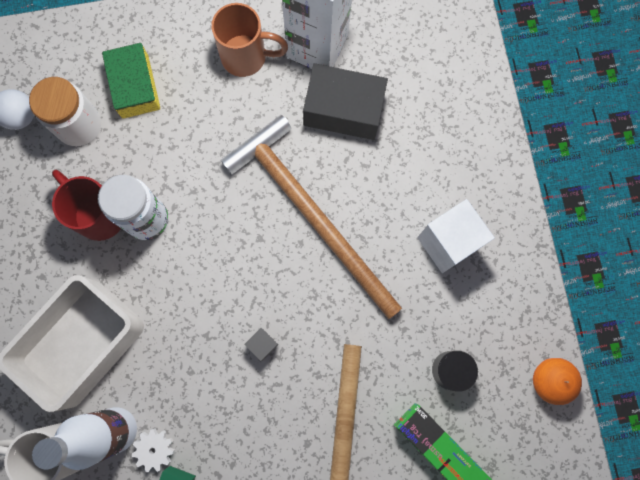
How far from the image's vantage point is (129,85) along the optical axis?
3.084 feet

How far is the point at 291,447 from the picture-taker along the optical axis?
0.892 m

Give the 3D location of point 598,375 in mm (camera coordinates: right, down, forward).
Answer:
(660, 321, 1564)

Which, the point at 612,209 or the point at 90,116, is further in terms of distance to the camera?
the point at 612,209

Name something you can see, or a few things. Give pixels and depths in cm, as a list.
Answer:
- cylinder (455, 370): 86.8 cm
- ball (14, 109): 92.0 cm

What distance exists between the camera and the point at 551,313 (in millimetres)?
928

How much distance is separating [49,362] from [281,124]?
46.2cm

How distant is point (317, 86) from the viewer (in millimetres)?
921

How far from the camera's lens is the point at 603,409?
155.0 cm

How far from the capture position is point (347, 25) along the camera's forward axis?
95.4 cm

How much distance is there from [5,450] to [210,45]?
0.621 metres

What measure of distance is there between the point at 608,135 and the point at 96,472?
1.419 metres

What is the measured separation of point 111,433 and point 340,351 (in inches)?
12.42

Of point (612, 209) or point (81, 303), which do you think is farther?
point (612, 209)

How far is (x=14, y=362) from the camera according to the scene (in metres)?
0.875

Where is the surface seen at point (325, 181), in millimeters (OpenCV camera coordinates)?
(8, -85, 960)

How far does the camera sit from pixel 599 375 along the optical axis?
5.130 ft
